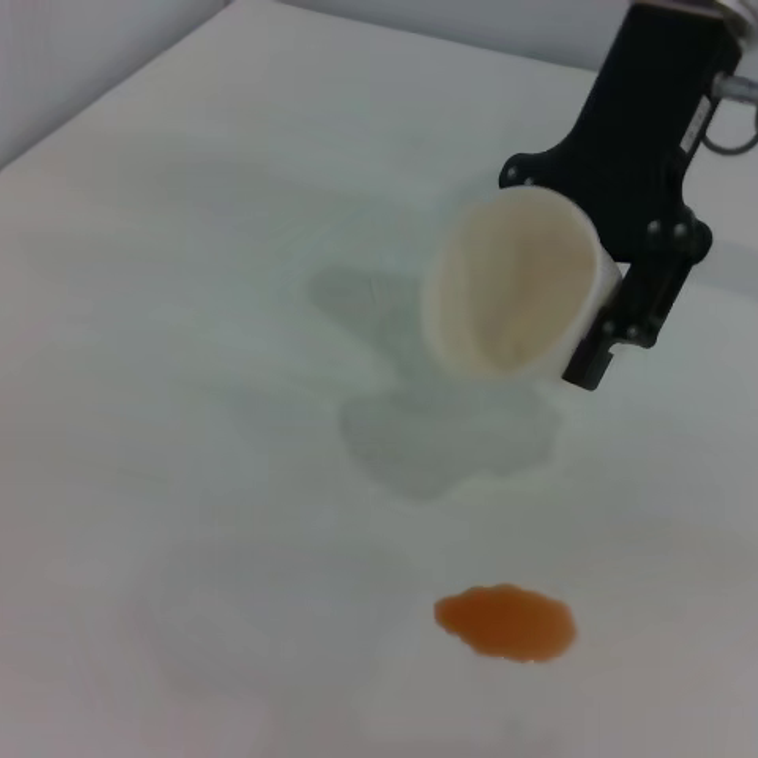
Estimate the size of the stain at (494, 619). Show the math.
Real size ≈ 5.4 cm
Opposite edges: (434, 609), (576, 634)
Apparent size = √((576 - 434)² + (634 - 609)²) = 144 px
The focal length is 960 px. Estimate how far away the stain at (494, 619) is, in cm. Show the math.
Depth = focal length × real size / apparent size = 960 × 5.4 / 144 = 36.0 cm
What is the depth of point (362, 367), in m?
0.474
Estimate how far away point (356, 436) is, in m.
0.435
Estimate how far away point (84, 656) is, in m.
0.333
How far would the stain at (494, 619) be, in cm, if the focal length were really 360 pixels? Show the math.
Depth = focal length × real size / apparent size = 360 × 5.4 / 144 = 13.5 cm
